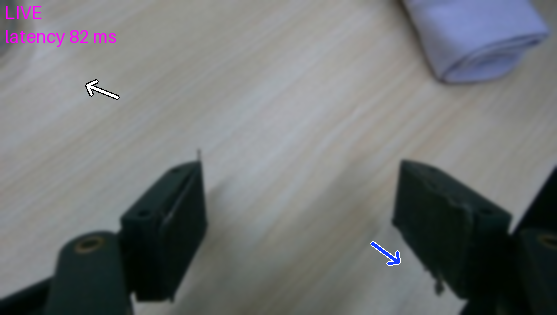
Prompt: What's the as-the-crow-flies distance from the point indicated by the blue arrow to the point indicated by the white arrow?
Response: 0.15 meters.

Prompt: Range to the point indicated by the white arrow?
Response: 0.12 meters.

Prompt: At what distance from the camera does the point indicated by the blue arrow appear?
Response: 0.11 meters.

